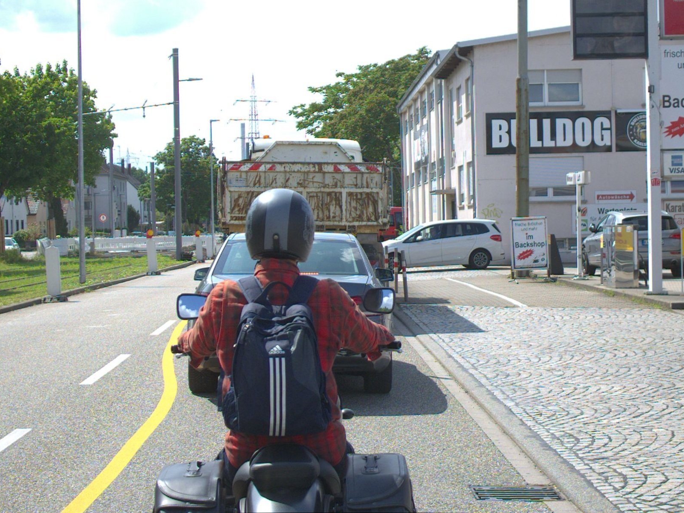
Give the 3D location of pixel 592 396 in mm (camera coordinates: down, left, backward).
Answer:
(1205, -2176, -12745)

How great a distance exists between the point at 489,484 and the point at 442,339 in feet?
34.5

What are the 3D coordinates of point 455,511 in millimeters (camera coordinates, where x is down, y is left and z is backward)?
(1385, -617, -8007)

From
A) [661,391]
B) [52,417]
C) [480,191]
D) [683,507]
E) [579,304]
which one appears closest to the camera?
[683,507]

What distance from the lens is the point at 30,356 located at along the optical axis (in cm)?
1738

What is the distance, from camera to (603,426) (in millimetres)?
10828

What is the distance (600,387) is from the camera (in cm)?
1346

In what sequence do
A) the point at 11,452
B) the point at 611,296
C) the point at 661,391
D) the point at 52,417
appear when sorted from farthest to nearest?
the point at 611,296 > the point at 661,391 > the point at 52,417 > the point at 11,452

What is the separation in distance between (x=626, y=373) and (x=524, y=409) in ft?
8.69

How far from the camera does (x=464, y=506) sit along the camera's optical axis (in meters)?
8.16

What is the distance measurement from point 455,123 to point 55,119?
2515 centimetres

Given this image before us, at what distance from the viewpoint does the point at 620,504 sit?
314 inches

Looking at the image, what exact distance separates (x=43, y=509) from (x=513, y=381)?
6783 mm

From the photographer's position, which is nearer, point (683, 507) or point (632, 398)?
point (683, 507)

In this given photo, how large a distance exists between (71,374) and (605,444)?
22.6 ft

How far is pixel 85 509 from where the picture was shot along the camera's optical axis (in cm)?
798

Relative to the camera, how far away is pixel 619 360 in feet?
51.5

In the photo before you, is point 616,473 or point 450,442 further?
point 450,442

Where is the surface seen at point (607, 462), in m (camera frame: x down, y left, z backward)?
(1.31, -1.70, -9.39)

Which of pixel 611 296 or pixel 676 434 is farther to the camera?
pixel 611 296

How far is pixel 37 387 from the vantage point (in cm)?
1408

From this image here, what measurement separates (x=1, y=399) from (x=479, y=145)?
40599mm

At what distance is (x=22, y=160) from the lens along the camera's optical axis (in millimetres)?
75314
